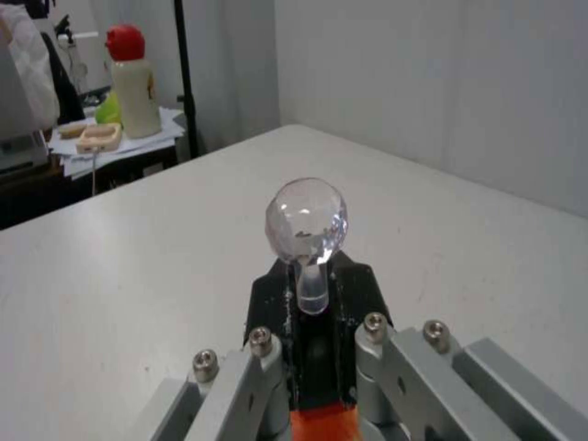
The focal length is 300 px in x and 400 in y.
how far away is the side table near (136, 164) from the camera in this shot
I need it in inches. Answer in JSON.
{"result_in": 26.2}

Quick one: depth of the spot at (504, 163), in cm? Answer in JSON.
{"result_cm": 34.2}

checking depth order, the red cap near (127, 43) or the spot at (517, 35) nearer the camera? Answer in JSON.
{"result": "spot at (517, 35)"}

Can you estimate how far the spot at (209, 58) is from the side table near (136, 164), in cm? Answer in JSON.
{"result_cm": 34.8}

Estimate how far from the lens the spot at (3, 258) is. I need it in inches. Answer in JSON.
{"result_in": 12.3}

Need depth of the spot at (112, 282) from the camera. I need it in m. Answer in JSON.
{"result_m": 0.276}

